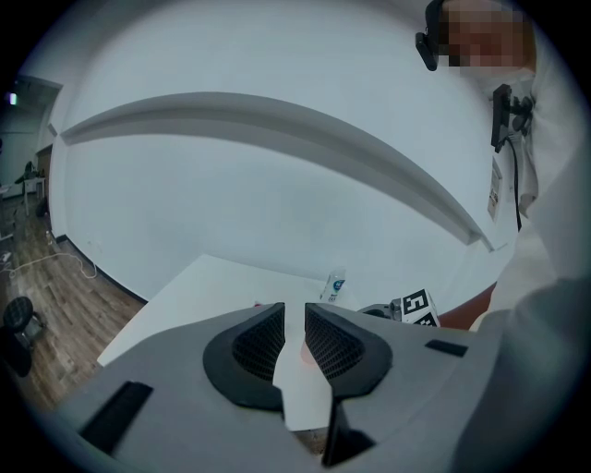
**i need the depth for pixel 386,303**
Roughly 34.1 inches

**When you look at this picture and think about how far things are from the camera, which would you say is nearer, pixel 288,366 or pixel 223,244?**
Pixel 288,366

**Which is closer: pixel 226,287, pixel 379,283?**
Pixel 226,287

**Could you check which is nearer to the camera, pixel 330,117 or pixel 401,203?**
Pixel 330,117

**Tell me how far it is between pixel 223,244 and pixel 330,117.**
Roughly 29.3 inches

